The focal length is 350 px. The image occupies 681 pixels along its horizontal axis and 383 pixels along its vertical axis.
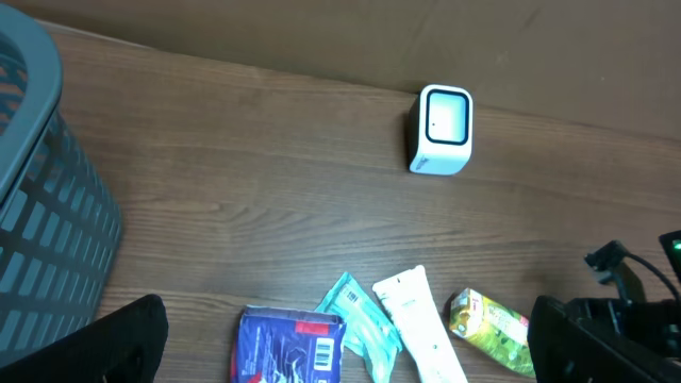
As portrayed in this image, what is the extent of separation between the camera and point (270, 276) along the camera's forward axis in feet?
1.534

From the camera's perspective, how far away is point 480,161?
0.613 metres

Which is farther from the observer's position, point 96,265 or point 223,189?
point 223,189

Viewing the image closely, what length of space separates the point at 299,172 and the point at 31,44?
0.347m

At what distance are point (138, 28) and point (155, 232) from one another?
338 millimetres

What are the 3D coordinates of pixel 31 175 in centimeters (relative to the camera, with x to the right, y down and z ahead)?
(-21.2, -1.2, 23.3)

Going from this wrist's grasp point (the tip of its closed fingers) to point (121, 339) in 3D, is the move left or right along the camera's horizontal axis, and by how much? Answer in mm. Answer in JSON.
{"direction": "left", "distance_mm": 48}

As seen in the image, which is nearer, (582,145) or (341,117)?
(341,117)

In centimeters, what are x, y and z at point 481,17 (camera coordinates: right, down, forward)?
(20.0, -25.2, 49.3)

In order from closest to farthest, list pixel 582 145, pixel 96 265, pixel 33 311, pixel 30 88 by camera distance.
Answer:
pixel 30 88 < pixel 33 311 < pixel 96 265 < pixel 582 145

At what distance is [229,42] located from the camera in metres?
0.560

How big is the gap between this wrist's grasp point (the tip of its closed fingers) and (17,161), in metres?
0.212

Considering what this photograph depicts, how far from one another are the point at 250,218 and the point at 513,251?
417 mm

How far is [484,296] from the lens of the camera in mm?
475

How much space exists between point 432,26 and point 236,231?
0.414 meters

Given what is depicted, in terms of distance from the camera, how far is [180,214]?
474 mm

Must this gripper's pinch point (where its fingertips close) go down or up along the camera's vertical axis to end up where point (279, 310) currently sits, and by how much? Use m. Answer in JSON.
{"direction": "down", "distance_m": 0.109}

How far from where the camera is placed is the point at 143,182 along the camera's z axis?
1.572ft

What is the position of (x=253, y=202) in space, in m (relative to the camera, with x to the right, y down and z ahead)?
(-0.128, 0.015, 0.501)

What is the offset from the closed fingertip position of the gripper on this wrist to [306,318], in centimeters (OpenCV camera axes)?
(-4.0, 11.1, 30.2)

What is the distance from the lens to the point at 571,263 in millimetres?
572

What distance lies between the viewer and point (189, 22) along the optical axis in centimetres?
53.3

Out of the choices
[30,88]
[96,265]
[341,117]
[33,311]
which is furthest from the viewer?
[341,117]

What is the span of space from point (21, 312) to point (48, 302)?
0.122ft

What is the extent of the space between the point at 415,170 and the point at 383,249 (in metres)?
0.144

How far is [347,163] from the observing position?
1.826 feet
